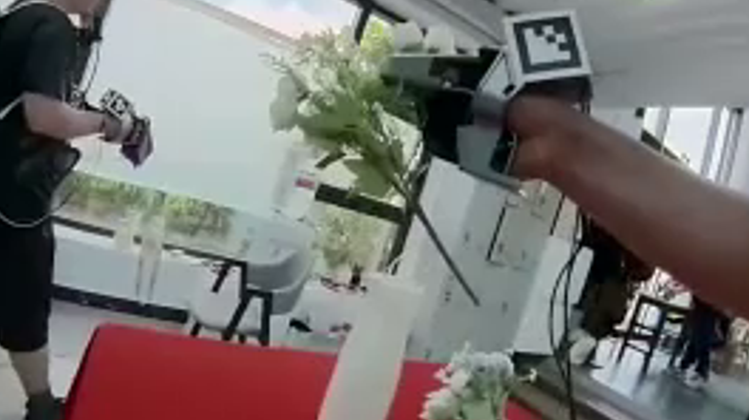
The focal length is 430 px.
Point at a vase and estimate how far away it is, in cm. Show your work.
Location: (364, 356)
Edge pixels: (338, 351), (402, 374)
Size in pixels = sqrt((402 - 338)^2 + (374 - 351)^2) = 68 px
Physical size ≈ 9.0 cm
Distance = focal length * physical size / size in pixels = 430 * 9.0 / 68 = 56.9 cm
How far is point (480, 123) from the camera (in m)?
0.36
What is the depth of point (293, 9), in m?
2.89
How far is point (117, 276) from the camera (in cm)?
230.4
